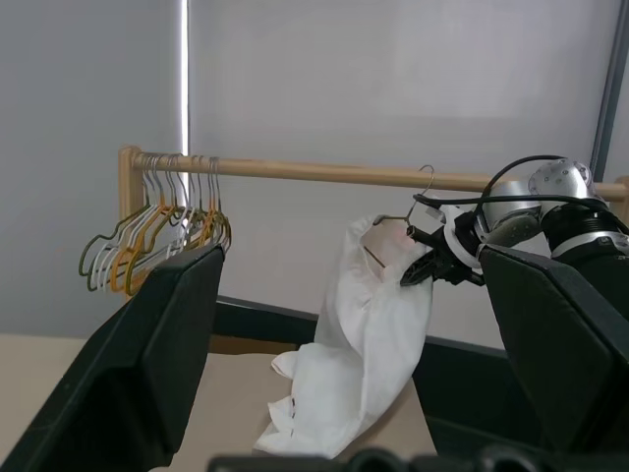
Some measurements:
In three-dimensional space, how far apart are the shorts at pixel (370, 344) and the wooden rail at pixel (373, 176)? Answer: About 260 millimetres
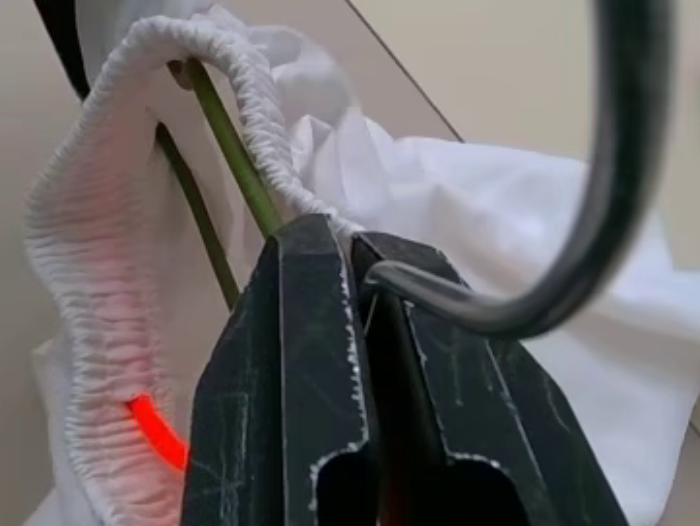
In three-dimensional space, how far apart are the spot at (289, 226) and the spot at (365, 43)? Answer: About 413 millimetres
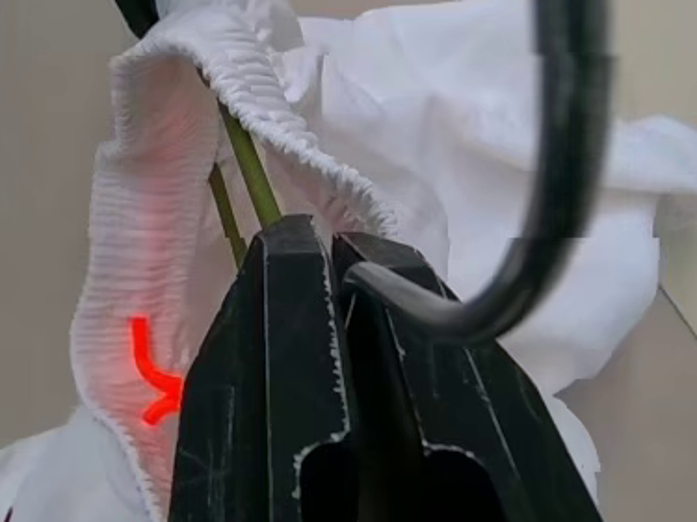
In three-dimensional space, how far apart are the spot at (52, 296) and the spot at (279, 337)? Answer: About 238 millimetres
